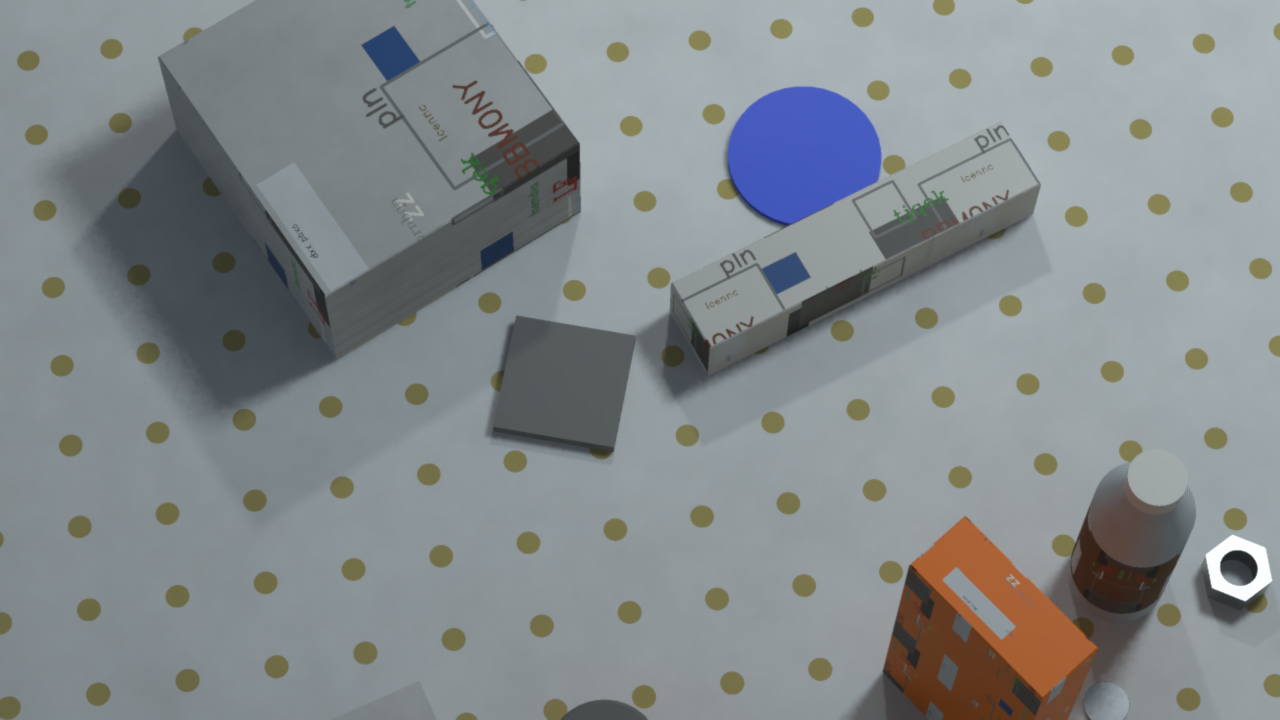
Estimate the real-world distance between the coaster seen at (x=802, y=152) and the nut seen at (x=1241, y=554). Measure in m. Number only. 0.33
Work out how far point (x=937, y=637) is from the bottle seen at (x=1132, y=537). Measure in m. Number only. 0.11
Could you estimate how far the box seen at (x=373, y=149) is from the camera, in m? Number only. 1.87
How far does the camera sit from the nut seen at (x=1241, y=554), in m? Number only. 1.87
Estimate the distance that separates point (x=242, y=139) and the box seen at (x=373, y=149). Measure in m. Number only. 0.07
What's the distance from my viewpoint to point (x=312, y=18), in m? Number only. 1.90
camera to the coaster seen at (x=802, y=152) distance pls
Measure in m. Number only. 1.96
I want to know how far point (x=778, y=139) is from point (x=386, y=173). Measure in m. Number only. 0.24
